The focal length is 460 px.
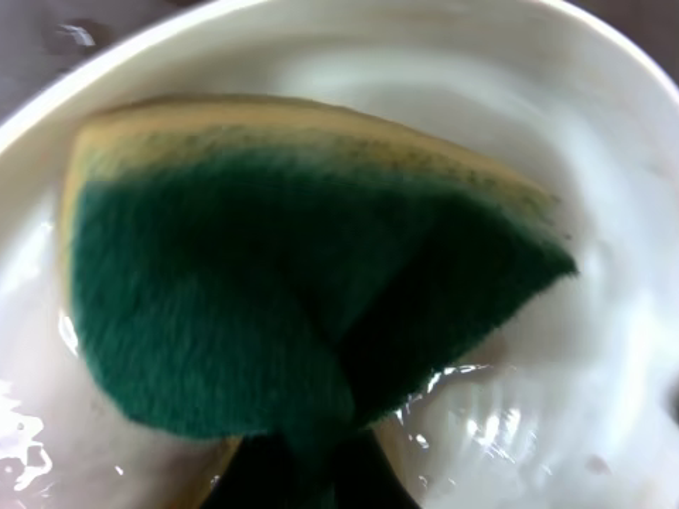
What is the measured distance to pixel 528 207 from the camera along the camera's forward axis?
0.107 metres

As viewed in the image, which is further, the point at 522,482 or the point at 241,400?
the point at 522,482

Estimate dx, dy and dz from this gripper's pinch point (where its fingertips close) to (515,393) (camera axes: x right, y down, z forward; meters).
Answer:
(0.053, 0.003, 0.028)

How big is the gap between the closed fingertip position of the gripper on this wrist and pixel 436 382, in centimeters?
3.5

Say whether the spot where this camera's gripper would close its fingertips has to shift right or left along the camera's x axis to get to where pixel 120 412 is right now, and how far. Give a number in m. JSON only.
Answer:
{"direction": "left", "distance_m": 0.036}

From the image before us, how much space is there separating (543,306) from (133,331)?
0.096 m

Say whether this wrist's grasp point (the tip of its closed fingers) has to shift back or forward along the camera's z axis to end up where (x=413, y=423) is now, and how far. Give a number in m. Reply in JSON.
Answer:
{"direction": "forward", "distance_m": 0.019}

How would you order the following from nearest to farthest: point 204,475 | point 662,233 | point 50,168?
point 50,168 < point 204,475 < point 662,233

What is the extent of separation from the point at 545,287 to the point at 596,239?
19 millimetres

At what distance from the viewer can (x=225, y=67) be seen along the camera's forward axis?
0.256 feet

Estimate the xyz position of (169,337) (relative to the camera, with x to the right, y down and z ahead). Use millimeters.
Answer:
(-30, 14, 79)

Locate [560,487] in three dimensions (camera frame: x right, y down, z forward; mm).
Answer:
(62, 65, 132)

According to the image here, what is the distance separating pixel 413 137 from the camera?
0.300 ft

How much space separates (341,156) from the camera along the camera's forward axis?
8.2 centimetres

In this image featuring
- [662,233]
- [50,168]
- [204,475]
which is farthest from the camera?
[662,233]

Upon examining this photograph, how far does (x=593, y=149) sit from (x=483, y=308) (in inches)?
1.79

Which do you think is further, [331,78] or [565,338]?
[565,338]

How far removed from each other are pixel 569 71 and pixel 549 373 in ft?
0.247

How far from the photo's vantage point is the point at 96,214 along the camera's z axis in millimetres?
74

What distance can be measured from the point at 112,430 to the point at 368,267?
6.0 cm

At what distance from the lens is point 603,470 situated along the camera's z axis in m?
0.131

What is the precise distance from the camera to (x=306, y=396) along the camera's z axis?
8.0cm

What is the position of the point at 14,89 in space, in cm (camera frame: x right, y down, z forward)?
(-4.9, -2.5, 6.6)

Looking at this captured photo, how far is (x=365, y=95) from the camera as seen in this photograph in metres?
0.089

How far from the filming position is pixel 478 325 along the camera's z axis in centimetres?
10.5
